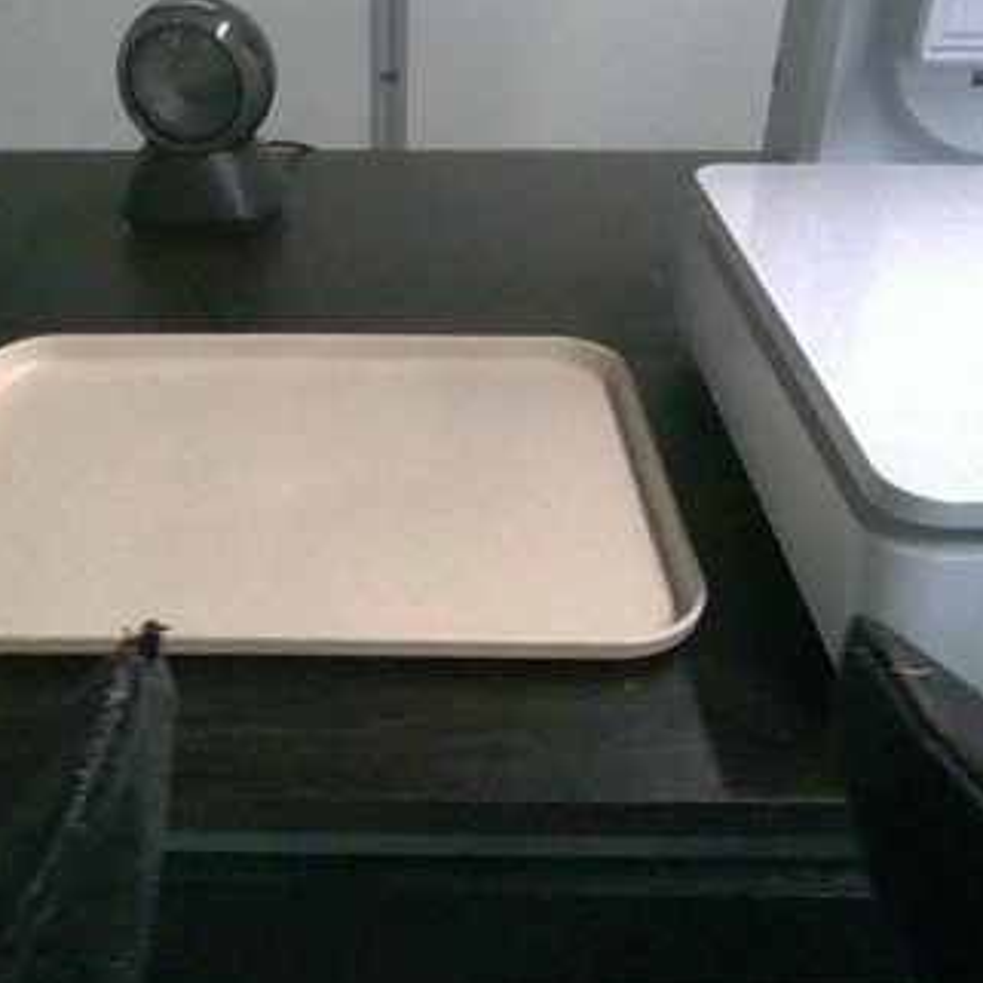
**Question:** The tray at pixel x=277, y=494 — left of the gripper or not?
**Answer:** Yes

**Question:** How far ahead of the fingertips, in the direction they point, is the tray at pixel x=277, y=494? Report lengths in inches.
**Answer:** 13.3 inches

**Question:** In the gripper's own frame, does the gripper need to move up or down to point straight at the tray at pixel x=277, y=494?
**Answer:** Down

